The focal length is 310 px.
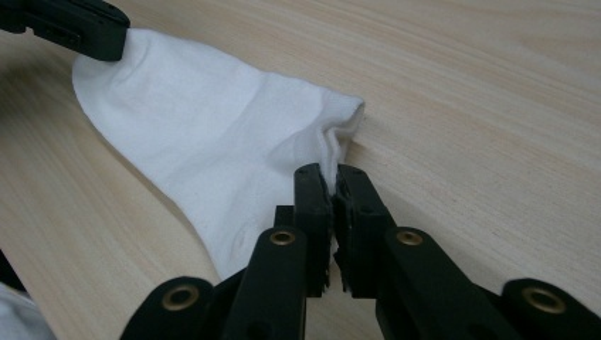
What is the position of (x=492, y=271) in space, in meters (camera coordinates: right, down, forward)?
(0.072, 0.038, 0.114)

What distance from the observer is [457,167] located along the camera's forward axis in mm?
132

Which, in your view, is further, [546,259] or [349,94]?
[349,94]

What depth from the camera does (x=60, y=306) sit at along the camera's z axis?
14.2 cm

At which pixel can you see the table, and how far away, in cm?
(482, 106), 14.2 cm

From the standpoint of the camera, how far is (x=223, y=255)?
0.372 feet

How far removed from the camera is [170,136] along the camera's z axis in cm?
16.8

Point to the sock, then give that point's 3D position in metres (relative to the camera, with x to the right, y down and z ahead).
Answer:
[204,149], at (-0.050, -0.011, 0.161)

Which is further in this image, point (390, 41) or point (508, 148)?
point (390, 41)

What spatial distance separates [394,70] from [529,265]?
0.105 meters

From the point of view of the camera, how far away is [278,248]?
2.60 inches

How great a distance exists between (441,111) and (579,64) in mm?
66

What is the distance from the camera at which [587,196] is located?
11.8 cm

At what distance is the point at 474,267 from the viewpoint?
0.116 meters

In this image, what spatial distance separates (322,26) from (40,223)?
0.192 metres

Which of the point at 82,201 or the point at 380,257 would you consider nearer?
the point at 380,257

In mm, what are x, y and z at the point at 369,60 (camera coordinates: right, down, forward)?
(37, -59, 166)

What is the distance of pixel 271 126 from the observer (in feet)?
0.473
